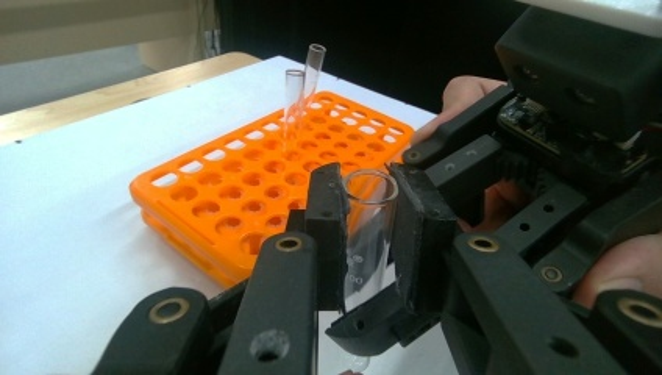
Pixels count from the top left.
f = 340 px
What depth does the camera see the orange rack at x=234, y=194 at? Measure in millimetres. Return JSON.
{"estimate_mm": 246}
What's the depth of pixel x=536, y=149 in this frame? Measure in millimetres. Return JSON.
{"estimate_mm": 117}
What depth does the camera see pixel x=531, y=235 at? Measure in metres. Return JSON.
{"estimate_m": 0.103}
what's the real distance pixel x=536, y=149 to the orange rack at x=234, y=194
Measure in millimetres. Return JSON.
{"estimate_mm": 192}
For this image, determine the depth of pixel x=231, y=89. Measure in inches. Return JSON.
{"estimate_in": 18.5}
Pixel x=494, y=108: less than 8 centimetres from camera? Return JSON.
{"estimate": false}
